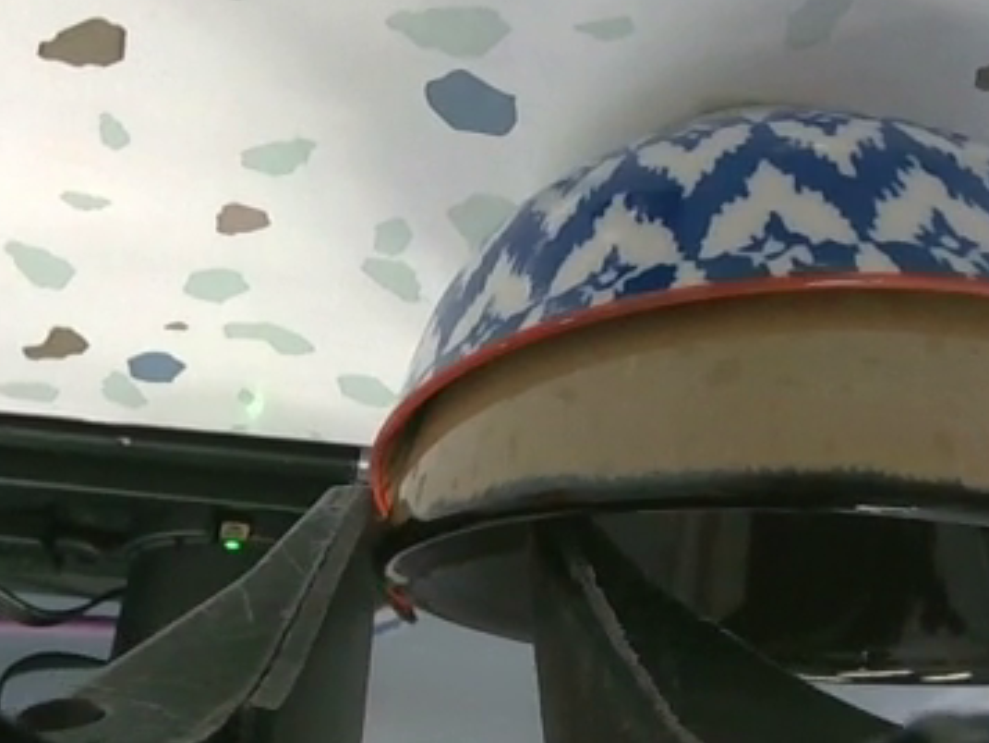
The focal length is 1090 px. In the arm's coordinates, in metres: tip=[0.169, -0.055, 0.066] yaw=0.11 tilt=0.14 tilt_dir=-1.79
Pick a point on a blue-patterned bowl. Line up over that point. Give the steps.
Blue-patterned bowl: at (735, 203)
Going straight down, the gripper lands at: (469, 160)
Offset right in the picture ≈ 0.030 m
Offset up in the picture ≈ 0.045 m, ignoring height (the point only appears below the landing spot because of the viewpoint)
Picture right, in the arm's axes = (cos(yaw), sin(yaw)) = (cos(0.11), sin(0.11)) = (0.994, 0.110)
Picture up, in the arm's axes = (-sin(yaw), cos(yaw)) = (-0.110, 0.994)
Move = offset right · picture right + offset up · picture up = 0.030 · (0.994, 0.110) + 0.045 · (-0.110, 0.994) = (0.025, 0.048) m
Goal = tip + move = (0.169, -0.055) + (0.025, 0.048) = (0.194, -0.007) m
Distance to move = √(0.025² + 0.048²) = 0.054 m
Lined up before the move (within 0.02 m)? 0.054 ≥ 0.02, so no
